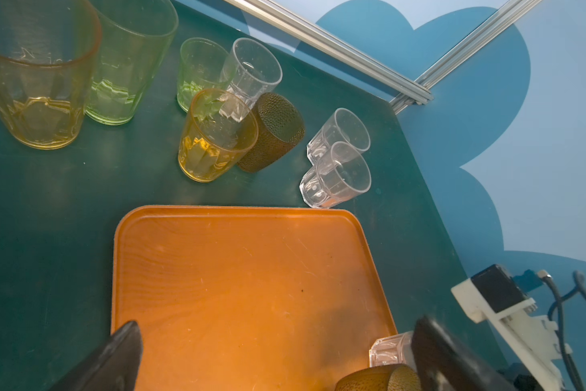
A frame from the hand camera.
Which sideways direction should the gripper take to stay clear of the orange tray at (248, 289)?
right
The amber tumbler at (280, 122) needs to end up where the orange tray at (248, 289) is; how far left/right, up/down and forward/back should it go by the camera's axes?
1.5 inches left / 7.5 inches down / 0.9 inches back
